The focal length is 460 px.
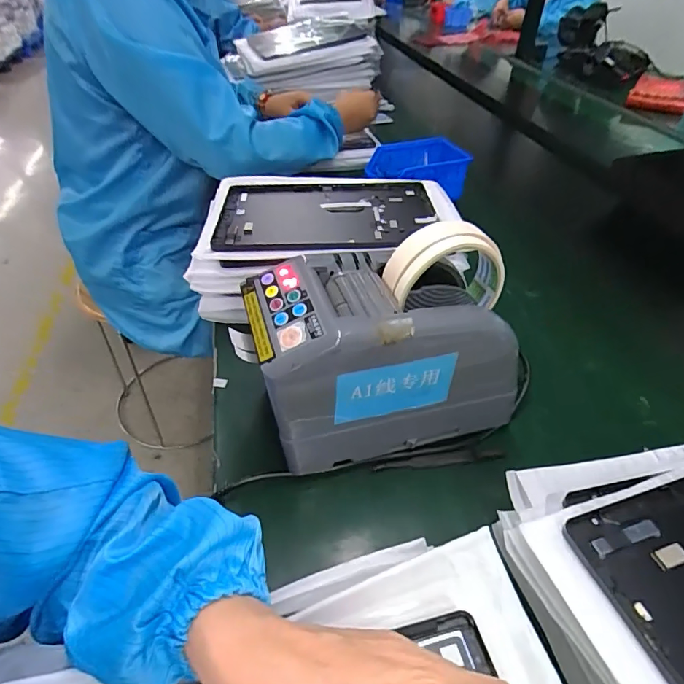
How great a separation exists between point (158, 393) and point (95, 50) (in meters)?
0.991

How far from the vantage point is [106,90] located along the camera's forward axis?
666mm

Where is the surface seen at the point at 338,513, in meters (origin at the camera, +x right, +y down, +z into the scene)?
(-0.003, 0.136, 0.364)

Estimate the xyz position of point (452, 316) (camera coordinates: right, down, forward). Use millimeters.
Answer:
(76, -17, 317)

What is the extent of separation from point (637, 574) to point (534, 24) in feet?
5.695

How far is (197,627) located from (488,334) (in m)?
0.246

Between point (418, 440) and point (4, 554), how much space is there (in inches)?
10.81

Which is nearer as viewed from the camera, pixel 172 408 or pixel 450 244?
pixel 450 244

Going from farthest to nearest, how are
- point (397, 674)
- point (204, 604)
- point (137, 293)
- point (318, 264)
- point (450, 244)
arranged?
point (137, 293) > point (318, 264) > point (450, 244) > point (204, 604) > point (397, 674)

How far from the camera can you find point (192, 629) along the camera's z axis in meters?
0.217

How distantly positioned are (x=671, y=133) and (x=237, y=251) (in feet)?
4.006

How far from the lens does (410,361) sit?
12.28 inches

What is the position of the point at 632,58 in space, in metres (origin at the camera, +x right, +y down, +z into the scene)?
(0.788, -0.768, 1.246)

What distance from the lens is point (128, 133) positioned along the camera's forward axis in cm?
72.6

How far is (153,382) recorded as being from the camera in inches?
57.17

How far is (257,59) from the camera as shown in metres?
1.004

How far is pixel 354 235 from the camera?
0.497 meters

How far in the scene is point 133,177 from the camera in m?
0.796

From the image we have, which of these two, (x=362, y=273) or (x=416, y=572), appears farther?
(x=362, y=273)

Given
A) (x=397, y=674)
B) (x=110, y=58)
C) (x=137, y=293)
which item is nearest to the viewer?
(x=397, y=674)

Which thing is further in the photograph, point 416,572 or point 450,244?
point 450,244

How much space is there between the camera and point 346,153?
2.724 ft

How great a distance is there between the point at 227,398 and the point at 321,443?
131 millimetres
